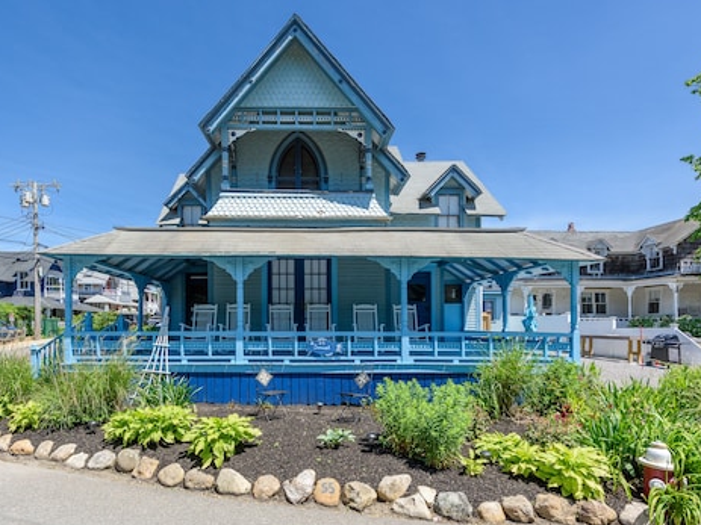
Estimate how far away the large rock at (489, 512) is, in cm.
498.8
